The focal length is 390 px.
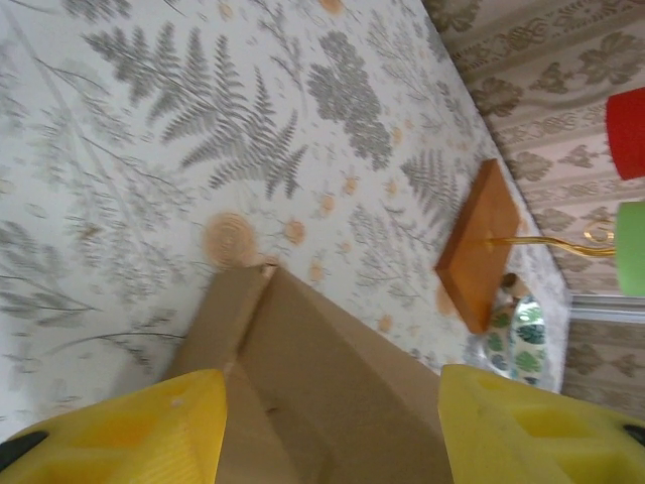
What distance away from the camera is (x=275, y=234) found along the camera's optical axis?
289mm

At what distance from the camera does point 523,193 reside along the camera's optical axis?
2.193 ft

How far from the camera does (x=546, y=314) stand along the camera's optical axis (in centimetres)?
71.9

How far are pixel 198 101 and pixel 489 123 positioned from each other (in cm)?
47.1

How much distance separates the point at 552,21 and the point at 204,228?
1.480 feet

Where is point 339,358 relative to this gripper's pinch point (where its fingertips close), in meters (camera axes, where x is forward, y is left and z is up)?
(0.069, -0.004, -0.014)

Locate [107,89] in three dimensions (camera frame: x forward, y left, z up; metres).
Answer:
(0.213, 0.120, 0.084)

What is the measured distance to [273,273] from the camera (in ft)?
0.734

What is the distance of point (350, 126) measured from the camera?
353 millimetres

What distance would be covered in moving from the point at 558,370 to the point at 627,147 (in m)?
0.557

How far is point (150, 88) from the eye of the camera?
9.02 inches

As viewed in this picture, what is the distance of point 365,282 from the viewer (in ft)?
1.174

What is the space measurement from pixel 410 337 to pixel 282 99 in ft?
0.859

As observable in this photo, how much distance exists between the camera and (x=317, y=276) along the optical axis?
0.317 m

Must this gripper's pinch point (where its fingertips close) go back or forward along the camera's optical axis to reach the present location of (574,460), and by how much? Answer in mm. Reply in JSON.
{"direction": "back", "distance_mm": 35}

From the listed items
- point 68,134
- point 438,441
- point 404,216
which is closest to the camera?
point 438,441

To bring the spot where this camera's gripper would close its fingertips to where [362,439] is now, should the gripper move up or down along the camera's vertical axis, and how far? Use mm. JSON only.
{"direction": "down", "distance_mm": 34}

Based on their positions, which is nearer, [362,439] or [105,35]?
[362,439]

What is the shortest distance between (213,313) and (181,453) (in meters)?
0.167

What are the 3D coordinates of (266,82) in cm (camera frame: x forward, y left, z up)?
(29.0, 4.4, 11.9)

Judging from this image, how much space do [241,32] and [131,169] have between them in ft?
0.430

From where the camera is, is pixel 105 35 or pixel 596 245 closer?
pixel 105 35

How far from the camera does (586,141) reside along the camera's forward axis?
545 mm

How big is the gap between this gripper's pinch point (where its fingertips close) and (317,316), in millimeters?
90

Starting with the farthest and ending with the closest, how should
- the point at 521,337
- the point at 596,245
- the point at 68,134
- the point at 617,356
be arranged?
the point at 617,356 > the point at 596,245 > the point at 521,337 > the point at 68,134

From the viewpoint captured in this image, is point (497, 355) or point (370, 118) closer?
point (370, 118)

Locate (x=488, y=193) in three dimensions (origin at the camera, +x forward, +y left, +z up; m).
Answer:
(0.516, -0.214, 0.065)
